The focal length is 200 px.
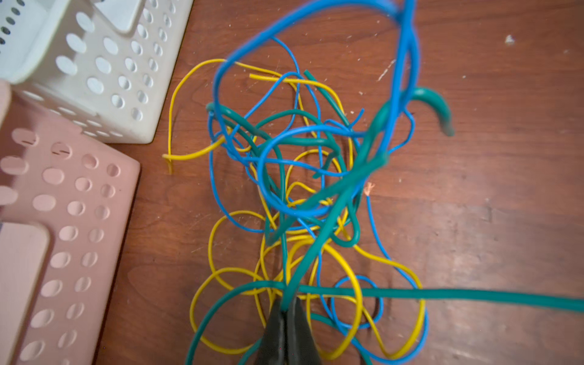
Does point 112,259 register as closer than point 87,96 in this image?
No

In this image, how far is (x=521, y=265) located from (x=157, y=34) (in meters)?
0.28

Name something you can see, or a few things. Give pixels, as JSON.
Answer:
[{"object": "teal-green cable", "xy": [315, 252]}]

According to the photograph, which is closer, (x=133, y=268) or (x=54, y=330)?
(x=54, y=330)

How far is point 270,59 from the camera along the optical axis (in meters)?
0.17

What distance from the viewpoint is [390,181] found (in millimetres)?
124

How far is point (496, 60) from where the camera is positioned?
12.6 centimetres

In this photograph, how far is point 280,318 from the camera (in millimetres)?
75

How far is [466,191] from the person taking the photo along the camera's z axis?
114 millimetres

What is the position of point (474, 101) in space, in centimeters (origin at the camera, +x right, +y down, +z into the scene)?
(11.3, -4.9, 12.4)

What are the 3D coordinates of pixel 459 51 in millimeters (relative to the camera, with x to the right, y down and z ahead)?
(112, -83, 133)

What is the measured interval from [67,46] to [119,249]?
0.398 feet

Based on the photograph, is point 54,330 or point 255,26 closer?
point 54,330

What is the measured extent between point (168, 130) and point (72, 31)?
0.247 feet

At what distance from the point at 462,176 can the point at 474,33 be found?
9.3 cm

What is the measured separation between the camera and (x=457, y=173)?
0.12 metres

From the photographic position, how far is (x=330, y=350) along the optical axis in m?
0.11

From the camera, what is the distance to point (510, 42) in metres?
0.13
